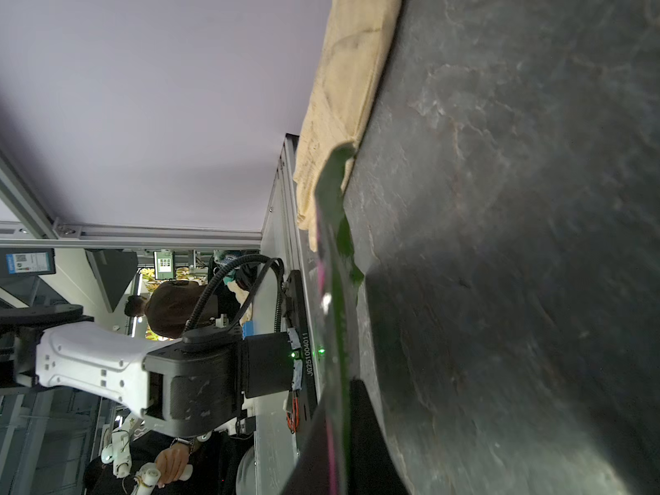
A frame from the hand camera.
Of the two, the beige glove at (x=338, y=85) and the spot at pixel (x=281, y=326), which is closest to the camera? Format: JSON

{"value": "beige glove at (x=338, y=85)"}

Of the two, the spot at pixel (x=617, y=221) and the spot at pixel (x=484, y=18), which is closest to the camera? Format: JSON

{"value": "spot at pixel (x=617, y=221)"}

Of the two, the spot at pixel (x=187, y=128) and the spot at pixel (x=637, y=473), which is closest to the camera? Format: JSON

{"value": "spot at pixel (x=637, y=473)"}

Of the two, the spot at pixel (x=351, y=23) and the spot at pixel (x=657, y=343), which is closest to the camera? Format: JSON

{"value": "spot at pixel (x=657, y=343)"}

